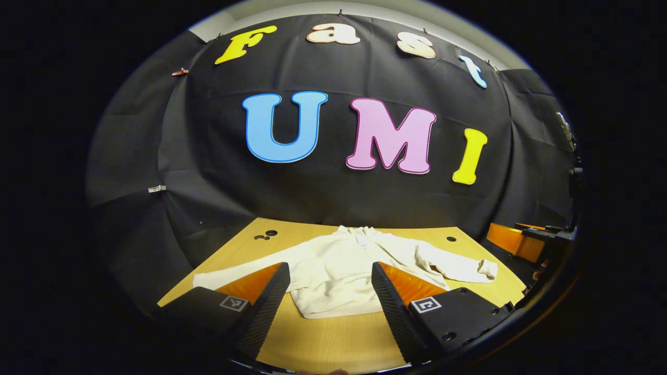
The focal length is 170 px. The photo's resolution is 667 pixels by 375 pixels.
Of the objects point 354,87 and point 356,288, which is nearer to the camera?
point 356,288

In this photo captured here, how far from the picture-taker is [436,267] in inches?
15.29

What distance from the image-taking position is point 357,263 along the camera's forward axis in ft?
1.62

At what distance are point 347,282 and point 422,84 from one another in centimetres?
80.3

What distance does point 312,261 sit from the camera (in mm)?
498

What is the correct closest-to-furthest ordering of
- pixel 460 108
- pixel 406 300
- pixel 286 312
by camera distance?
pixel 406 300 < pixel 286 312 < pixel 460 108

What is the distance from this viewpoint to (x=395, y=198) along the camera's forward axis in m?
0.67

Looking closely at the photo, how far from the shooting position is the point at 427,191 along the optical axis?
2.120 feet

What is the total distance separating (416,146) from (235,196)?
2.719 feet

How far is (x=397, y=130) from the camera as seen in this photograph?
1.776 feet

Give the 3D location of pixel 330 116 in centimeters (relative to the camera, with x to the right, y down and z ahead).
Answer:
(-0.9, -30.0, 53.4)

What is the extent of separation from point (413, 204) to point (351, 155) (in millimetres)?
370

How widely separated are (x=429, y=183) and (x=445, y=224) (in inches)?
12.18

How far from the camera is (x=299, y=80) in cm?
47.3

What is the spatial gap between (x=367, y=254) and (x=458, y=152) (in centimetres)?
61.9

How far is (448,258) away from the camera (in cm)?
44.6

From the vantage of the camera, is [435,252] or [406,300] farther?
[435,252]

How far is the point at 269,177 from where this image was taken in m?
0.65

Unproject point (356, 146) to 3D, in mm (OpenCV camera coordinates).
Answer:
(83, -184, 574)

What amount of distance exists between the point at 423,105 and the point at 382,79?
0.626 feet

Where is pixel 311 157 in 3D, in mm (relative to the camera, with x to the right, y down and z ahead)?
(-81, -143, 605)

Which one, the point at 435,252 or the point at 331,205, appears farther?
the point at 331,205

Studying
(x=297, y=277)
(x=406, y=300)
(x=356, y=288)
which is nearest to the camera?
(x=406, y=300)
